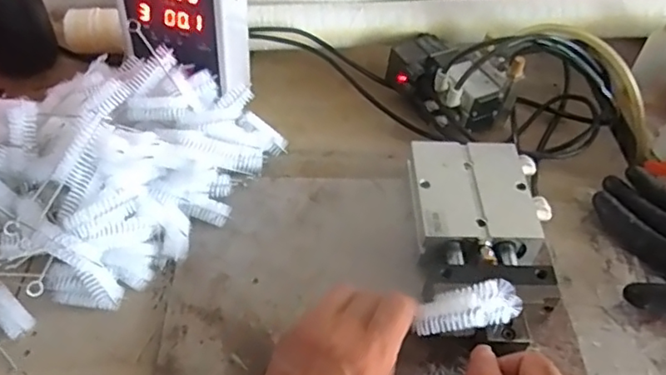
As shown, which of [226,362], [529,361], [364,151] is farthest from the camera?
[364,151]

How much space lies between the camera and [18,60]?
25.84 inches

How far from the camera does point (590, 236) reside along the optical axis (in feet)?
1.758

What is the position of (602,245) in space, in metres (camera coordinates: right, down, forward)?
(0.244, 0.052, 0.528)

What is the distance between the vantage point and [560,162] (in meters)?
0.590

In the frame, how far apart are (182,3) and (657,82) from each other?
1.618 ft

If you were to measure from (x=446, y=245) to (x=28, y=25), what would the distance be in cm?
50.5

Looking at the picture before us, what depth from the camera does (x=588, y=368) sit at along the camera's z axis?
44.7 cm

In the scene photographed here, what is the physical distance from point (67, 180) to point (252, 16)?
0.996 ft

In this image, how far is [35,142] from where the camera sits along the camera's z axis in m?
0.471

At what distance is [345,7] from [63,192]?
0.364 meters

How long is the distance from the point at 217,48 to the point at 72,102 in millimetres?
136

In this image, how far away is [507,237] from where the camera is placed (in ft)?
1.541

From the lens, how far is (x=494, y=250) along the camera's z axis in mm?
474

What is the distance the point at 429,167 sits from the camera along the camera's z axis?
518 millimetres

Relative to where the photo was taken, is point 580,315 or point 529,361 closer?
point 529,361

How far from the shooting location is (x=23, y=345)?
0.437 metres

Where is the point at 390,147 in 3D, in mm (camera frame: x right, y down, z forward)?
(59, -41, 604)

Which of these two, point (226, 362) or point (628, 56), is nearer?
point (226, 362)

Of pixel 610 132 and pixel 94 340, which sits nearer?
pixel 94 340

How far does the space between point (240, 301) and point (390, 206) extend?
0.160 m

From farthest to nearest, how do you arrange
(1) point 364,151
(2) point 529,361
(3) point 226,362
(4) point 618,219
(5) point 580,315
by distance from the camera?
(1) point 364,151 → (4) point 618,219 → (5) point 580,315 → (3) point 226,362 → (2) point 529,361

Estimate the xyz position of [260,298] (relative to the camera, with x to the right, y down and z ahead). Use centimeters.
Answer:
(-5.7, 8.8, 46.4)
